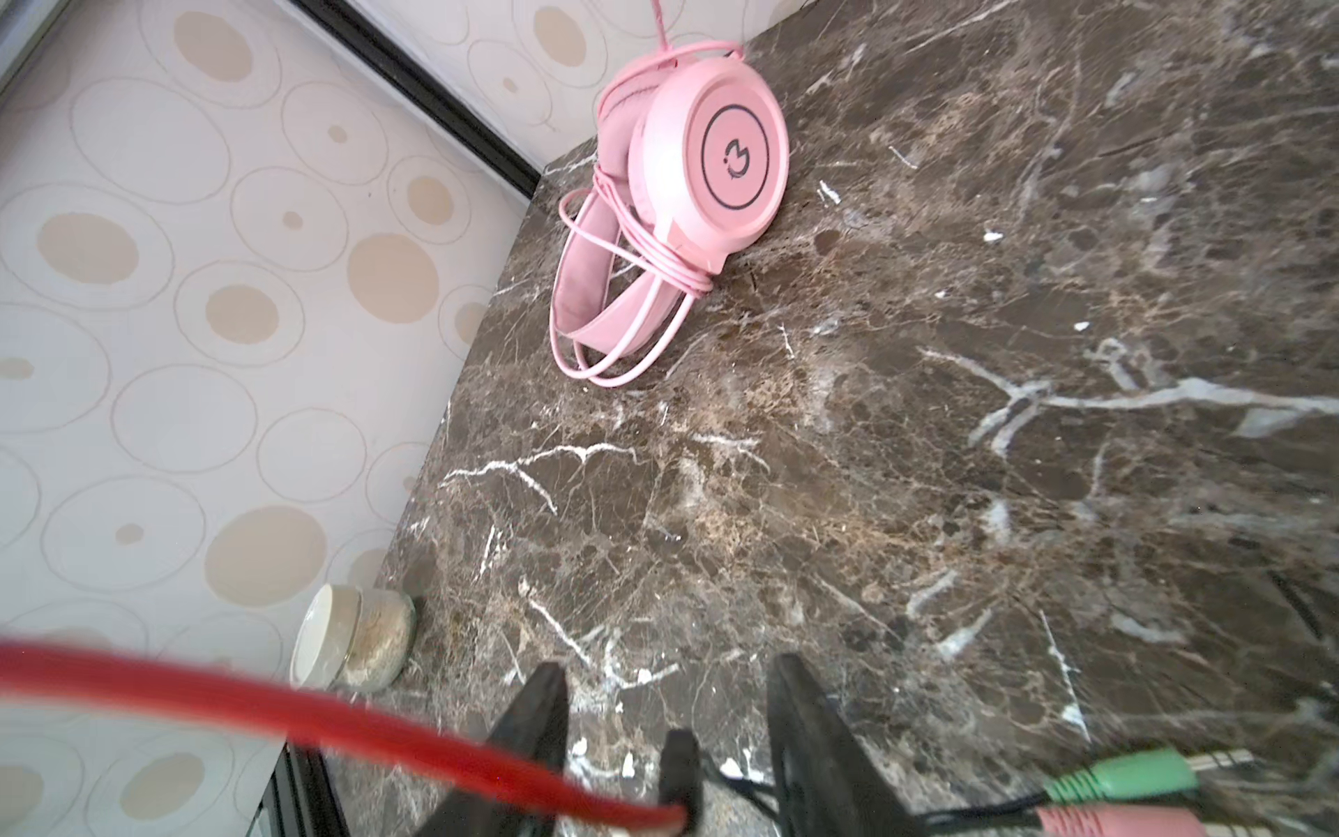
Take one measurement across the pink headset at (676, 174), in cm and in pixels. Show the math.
Actual span ≈ 25.7 cm
Edges: (568, 375), (742, 54)
Span in the image = √((742 - 568)² + (375 - 54)²) = 365 px
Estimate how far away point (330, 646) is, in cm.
38.4
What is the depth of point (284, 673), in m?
0.547
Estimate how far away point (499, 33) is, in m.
0.508
